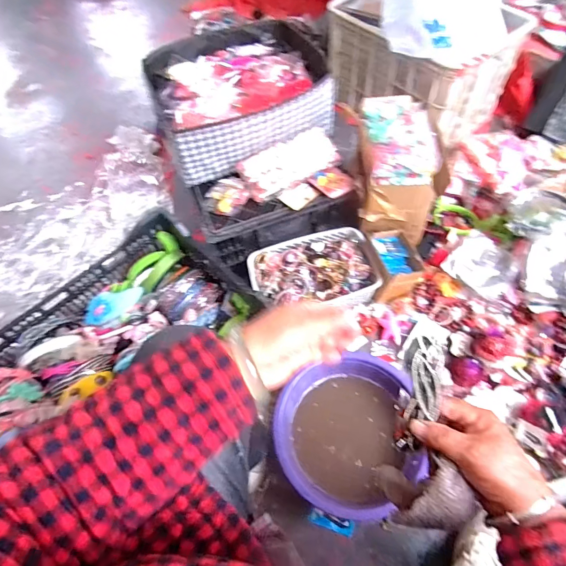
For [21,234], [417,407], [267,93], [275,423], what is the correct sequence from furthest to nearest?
[21,234]
[267,93]
[275,423]
[417,407]

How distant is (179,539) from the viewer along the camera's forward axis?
1.156 feet

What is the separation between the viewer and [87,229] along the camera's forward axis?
984 millimetres

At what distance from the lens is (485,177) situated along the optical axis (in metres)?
1.018

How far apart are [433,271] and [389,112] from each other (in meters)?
0.407

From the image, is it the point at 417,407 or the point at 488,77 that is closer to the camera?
the point at 417,407

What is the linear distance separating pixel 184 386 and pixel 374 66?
1.189 meters

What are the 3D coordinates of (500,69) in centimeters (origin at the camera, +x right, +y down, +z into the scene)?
(64.9, -63.7, 111.7)

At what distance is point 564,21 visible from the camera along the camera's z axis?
1.246m

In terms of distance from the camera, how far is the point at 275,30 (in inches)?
38.72

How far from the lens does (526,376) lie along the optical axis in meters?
0.824

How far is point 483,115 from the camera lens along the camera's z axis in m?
1.255

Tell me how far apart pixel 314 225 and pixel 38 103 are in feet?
4.803

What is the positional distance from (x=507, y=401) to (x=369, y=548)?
0.420 m

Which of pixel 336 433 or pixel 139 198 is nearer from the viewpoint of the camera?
pixel 336 433

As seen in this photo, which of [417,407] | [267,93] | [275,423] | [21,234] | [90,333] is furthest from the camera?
[21,234]

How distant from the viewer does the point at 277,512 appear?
2.478 ft

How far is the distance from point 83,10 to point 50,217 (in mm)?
1627

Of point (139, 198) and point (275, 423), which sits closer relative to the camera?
point (275, 423)

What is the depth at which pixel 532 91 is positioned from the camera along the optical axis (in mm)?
1253

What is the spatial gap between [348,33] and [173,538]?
4.326 feet

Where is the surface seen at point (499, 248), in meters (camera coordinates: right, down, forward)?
(0.553, -0.087, 0.959)

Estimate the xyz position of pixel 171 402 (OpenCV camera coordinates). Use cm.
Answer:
(-8.7, 9.3, 29.1)
